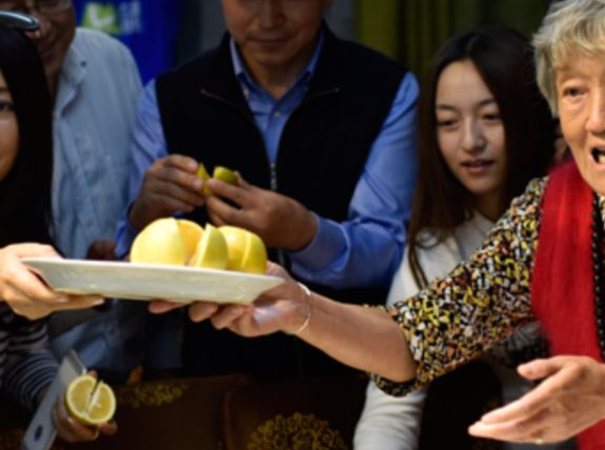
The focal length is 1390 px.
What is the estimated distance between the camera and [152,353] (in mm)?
2855

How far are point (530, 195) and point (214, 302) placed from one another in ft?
2.22

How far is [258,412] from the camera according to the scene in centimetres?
248

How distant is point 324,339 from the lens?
1917mm

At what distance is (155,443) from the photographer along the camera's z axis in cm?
248

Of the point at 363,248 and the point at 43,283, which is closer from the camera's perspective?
the point at 43,283

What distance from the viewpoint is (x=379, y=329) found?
198cm

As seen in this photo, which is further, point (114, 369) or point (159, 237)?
point (114, 369)

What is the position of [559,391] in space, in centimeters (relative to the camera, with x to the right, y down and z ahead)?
(28, 18, 150)

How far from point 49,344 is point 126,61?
0.71 m

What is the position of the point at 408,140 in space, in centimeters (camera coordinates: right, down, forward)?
(21, -17, 274)

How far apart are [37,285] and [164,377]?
101cm

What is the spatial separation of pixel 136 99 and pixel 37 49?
0.65 metres

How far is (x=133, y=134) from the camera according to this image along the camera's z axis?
9.39 ft

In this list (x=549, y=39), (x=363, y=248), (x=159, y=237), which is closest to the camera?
(x=159, y=237)

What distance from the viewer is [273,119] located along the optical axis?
277cm

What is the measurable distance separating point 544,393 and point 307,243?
103cm

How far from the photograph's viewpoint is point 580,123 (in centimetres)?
188

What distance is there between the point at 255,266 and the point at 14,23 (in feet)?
2.58

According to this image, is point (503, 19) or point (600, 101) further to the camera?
point (503, 19)

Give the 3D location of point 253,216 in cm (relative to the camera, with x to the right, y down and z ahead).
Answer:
(-8, -2, 239)

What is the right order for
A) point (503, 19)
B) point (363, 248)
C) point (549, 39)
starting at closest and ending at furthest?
point (549, 39)
point (363, 248)
point (503, 19)

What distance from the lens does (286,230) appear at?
2.42m
